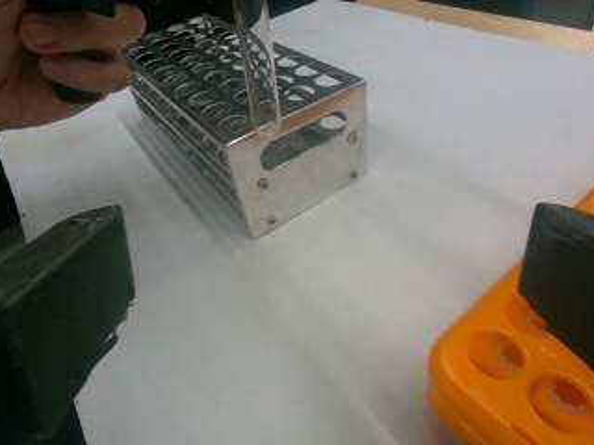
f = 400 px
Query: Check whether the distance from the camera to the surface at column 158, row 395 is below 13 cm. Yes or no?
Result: No.
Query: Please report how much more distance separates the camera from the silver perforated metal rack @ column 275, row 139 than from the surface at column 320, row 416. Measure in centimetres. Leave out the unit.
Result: 5.6
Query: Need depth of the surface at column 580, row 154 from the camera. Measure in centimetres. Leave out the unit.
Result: 28.0
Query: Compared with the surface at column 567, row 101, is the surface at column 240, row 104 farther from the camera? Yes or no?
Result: No.
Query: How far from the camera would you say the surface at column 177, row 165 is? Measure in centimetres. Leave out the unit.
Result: 34.6
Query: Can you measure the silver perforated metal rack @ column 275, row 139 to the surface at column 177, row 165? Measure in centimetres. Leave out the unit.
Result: 14.1
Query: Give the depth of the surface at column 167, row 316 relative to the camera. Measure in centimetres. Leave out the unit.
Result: 23.5
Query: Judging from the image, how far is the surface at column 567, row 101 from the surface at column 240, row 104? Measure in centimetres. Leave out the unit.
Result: 27.0
